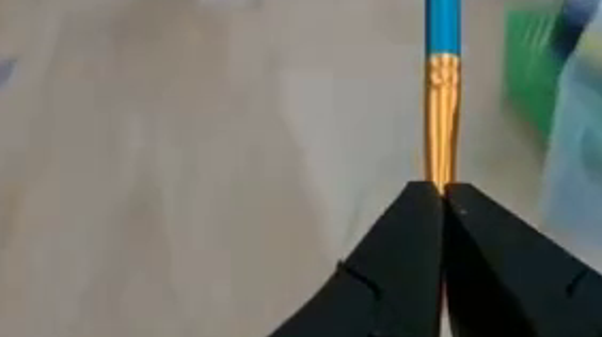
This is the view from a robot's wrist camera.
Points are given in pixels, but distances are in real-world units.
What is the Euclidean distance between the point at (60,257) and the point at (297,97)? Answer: I get 17.4 cm.
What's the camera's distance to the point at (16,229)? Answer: I'd estimate 32.7 cm.
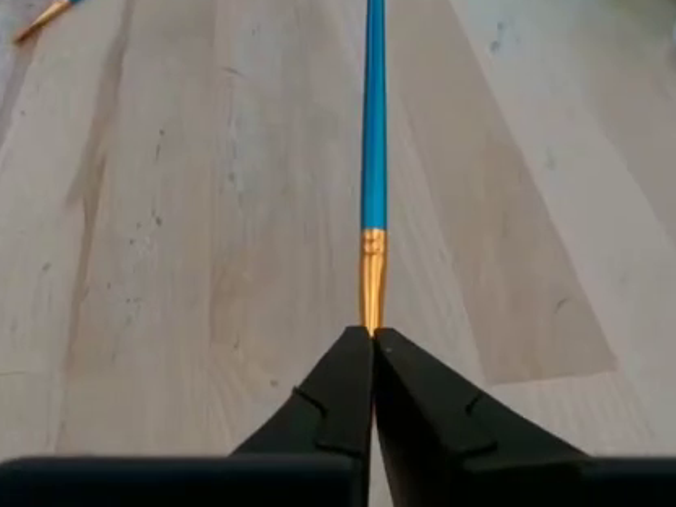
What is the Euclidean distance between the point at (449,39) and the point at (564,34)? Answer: I get 6.8 cm.
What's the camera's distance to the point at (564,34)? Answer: I'd estimate 30.2 cm.
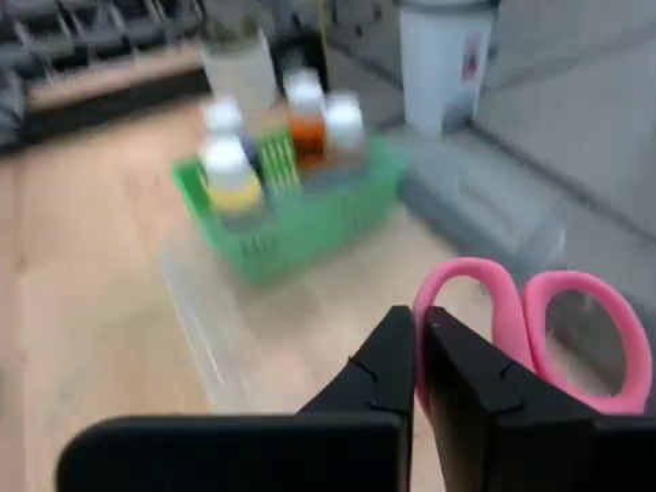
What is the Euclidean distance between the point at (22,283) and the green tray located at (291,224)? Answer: I get 22.4 cm.
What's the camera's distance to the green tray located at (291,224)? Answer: I'd estimate 29.8 cm.
